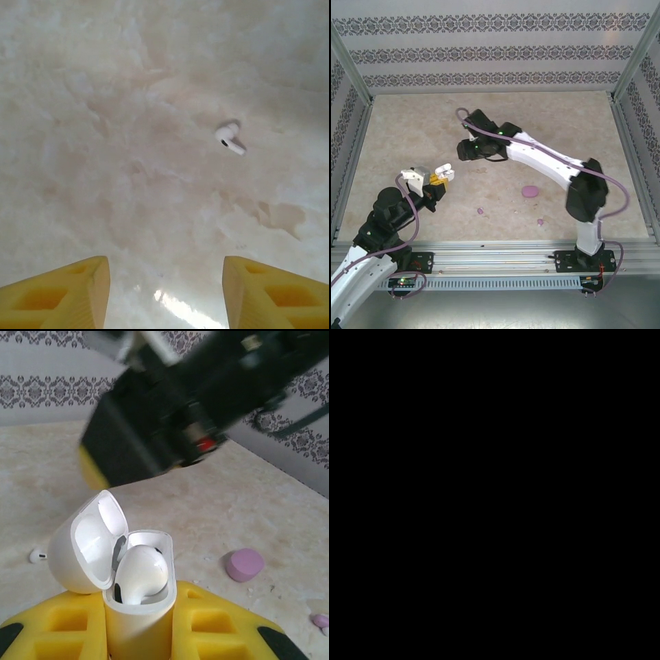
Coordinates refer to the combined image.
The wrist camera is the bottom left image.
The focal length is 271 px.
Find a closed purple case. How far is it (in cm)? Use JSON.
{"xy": [244, 564], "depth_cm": 38.8}
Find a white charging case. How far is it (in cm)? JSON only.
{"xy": [137, 619], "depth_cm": 6.9}
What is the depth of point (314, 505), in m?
0.613
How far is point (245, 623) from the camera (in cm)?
6.3
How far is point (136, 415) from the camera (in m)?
0.157
